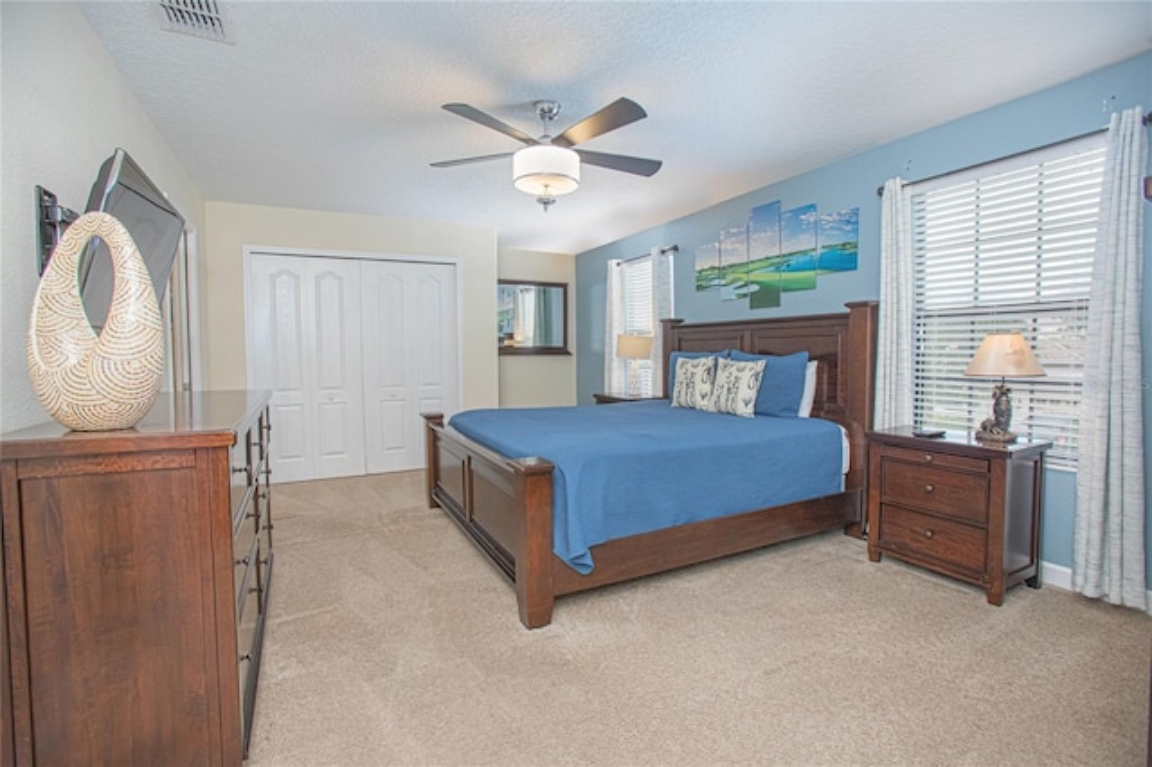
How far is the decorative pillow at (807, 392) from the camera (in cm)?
384.0
